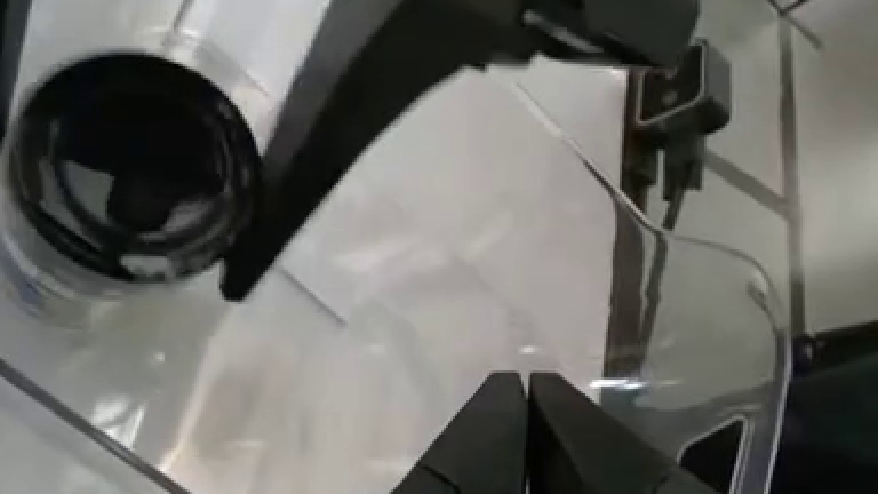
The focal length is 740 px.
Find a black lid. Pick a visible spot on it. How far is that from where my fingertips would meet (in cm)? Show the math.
Where the fingertips would meet: pixel (530, 410), depth ≈ 11.0 cm
Black lid: pixel (133, 152), depth ≈ 14.4 cm
Ahead = object depth − fingertip depth = 14.4 − 11.0 = 3.4 cm
Right of the fingertips ≈ -7.4 cm
Down from the fingertips ≈ -4.4 cm
Total distance = √(ahead² + right² + down²) = √(3.4² + (-7.4)² + (-4.4)²) = 9.3 cm
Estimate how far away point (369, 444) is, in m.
0.285
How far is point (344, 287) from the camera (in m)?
0.295
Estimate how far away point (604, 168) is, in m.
0.409
